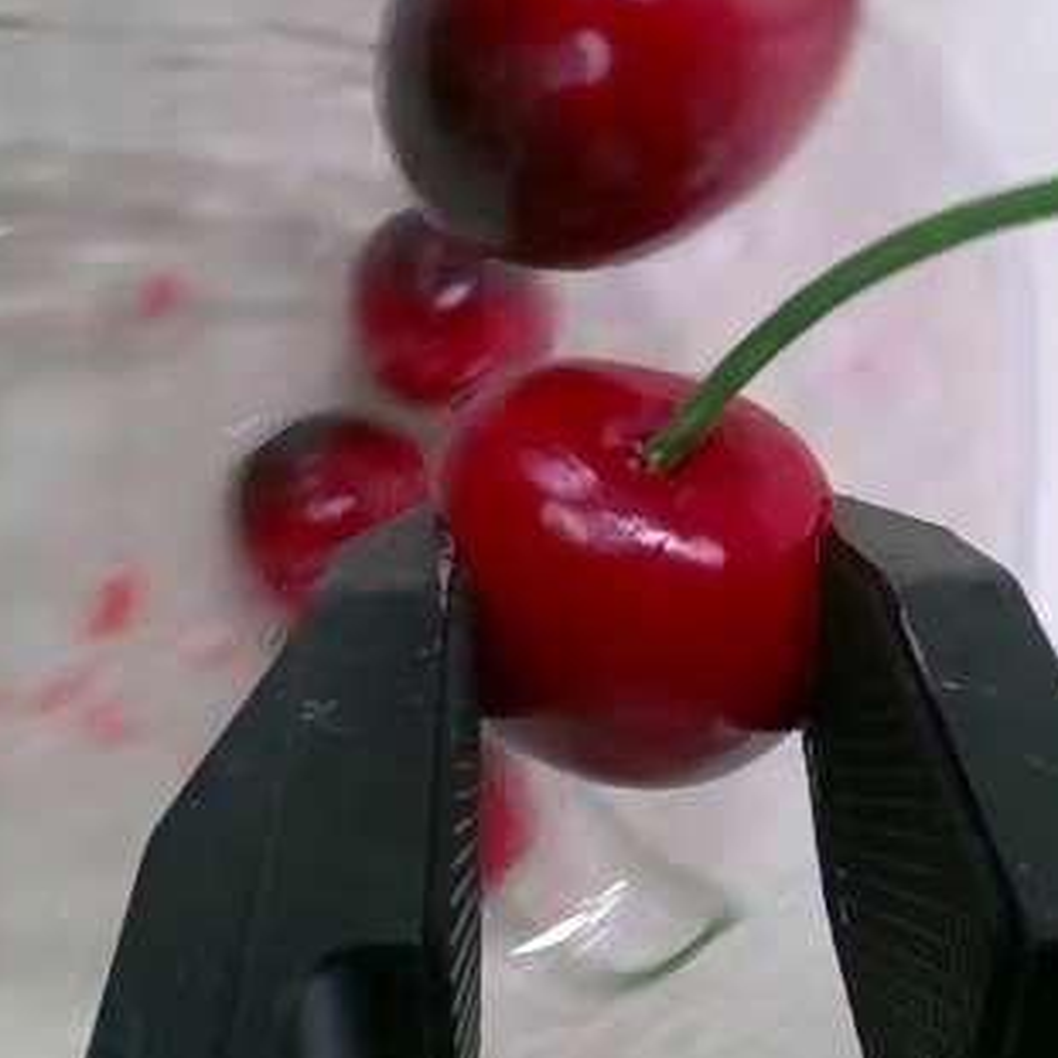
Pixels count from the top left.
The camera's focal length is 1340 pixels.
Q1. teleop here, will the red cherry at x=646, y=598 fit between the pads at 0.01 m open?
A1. No

